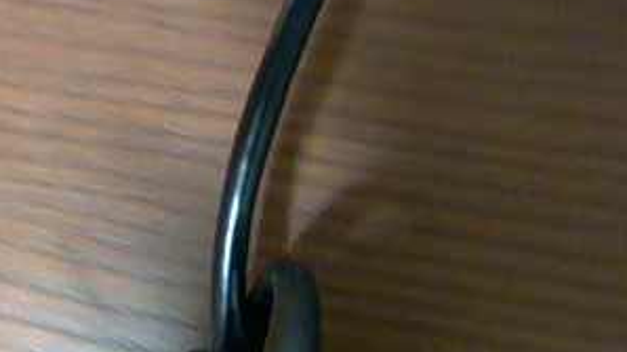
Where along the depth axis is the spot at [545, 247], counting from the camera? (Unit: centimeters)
Roughly 10.4 cm from the viewpoint.
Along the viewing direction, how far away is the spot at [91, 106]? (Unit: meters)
Somewhere near 0.108 m.
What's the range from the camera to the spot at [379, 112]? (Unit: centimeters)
Estimated at 10.7 cm.
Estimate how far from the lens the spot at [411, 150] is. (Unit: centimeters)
I'd estimate 10.6 cm.
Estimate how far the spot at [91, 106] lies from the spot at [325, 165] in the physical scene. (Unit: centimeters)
Roughly 3.9 cm.
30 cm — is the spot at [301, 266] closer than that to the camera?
Yep.
